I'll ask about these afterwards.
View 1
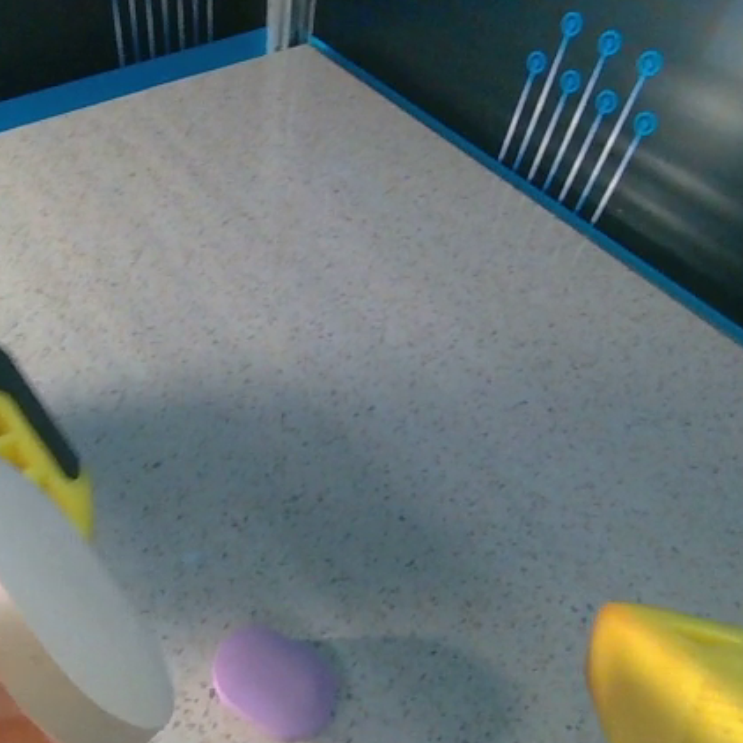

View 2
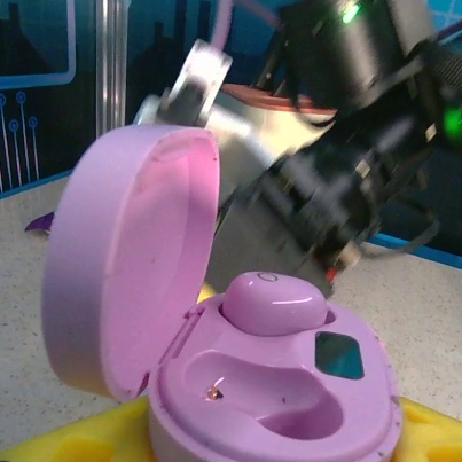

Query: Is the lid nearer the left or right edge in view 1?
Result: left
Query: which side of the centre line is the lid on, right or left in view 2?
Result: left
